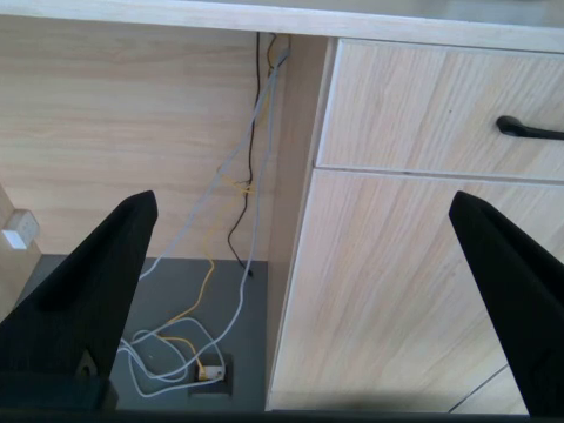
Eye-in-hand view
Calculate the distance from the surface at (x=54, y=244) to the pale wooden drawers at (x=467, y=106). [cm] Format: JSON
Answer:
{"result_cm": 124.1}
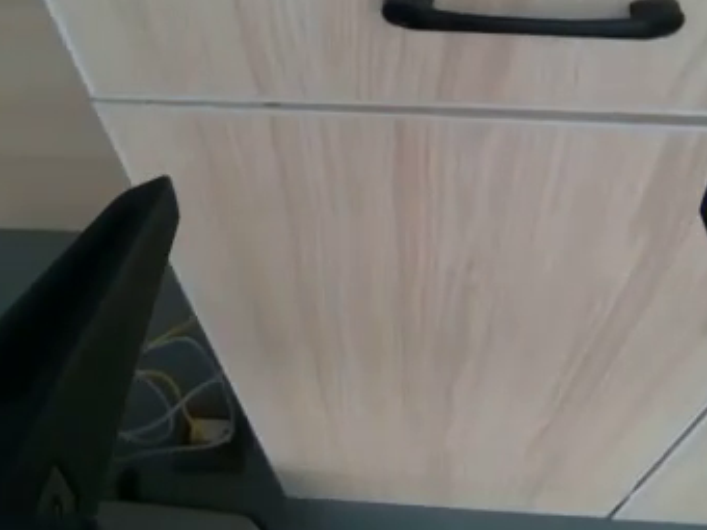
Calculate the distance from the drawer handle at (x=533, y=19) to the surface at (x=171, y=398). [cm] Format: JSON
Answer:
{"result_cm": 98.5}
